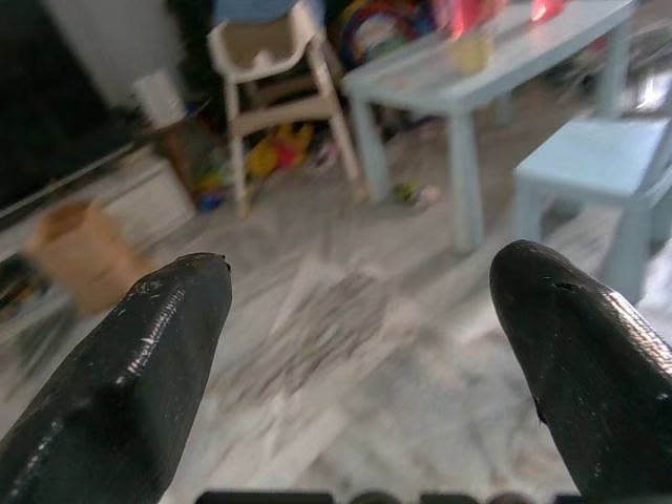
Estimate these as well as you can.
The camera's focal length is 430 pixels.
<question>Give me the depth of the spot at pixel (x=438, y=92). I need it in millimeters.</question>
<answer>About 1045 millimeters.</answer>
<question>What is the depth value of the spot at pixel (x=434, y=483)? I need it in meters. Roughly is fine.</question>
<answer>It's roughly 0.81 meters from the lens.</answer>
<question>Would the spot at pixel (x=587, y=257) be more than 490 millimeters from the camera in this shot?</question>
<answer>yes</answer>
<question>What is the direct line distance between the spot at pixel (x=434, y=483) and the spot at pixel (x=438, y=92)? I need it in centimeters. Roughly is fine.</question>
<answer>Roughly 86 centimeters in a straight line.</answer>
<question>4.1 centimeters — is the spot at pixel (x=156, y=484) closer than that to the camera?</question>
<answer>no</answer>
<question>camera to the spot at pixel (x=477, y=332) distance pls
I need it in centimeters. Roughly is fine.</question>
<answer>Estimated at 103 centimeters.</answer>
